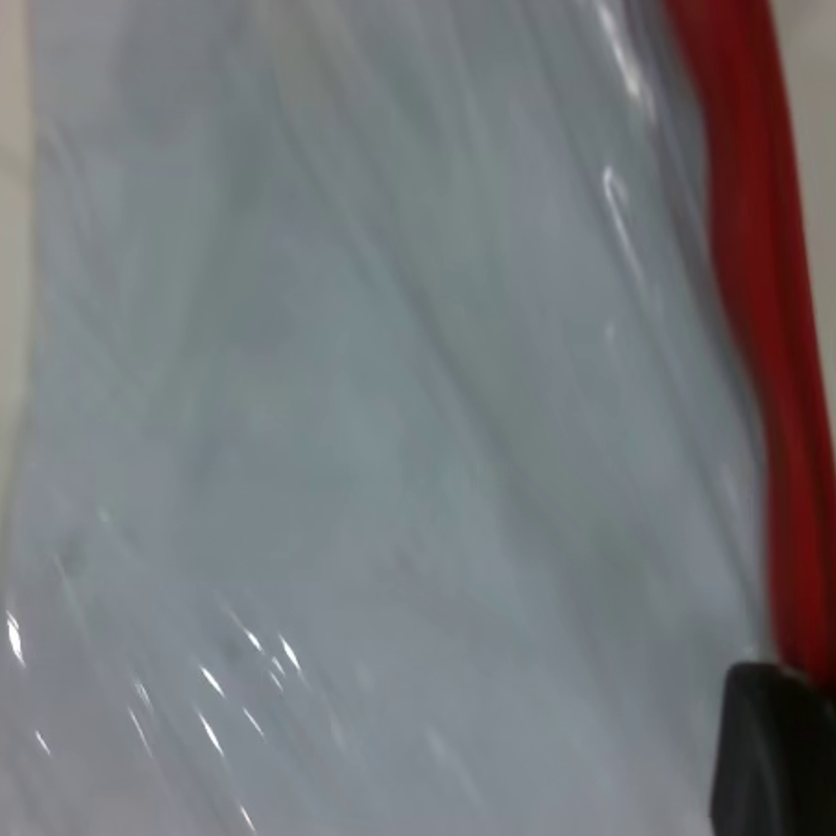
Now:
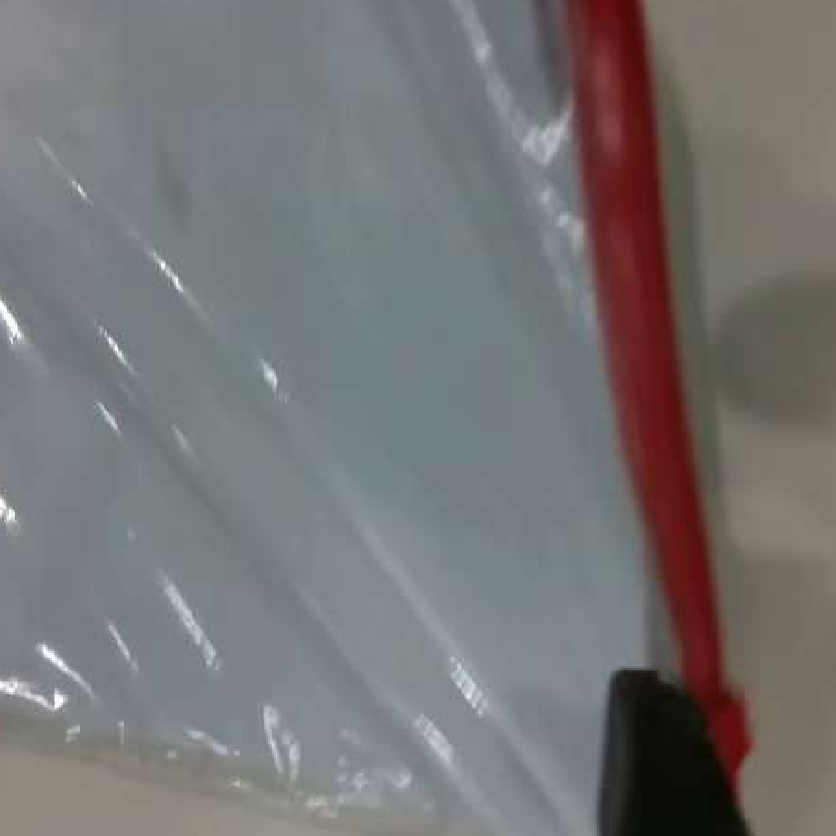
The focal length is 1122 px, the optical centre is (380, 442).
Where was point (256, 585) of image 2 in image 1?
out of view
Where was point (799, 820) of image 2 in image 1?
out of view
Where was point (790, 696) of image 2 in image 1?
out of view
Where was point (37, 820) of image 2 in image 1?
out of view
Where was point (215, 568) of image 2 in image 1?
out of view
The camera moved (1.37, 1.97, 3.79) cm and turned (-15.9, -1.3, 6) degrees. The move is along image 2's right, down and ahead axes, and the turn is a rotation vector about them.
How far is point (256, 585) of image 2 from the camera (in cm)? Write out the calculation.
In image 1: out of view, so can't triangulate
Depth ≈ 24.4 cm
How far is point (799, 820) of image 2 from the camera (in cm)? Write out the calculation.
In image 1: out of view, so can't triangulate
Depth ≈ 21.7 cm
